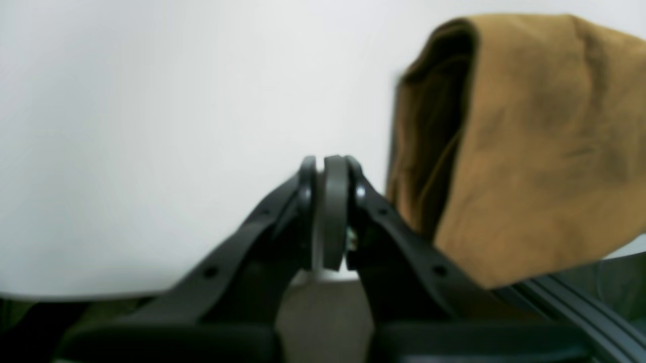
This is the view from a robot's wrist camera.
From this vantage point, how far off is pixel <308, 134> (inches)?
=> 5.0
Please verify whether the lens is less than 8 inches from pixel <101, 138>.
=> Yes
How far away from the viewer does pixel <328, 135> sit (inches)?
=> 5.1
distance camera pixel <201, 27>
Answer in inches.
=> 4.1
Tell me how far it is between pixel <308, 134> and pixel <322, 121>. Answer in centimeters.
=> 0.9
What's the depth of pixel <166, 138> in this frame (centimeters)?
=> 11.7
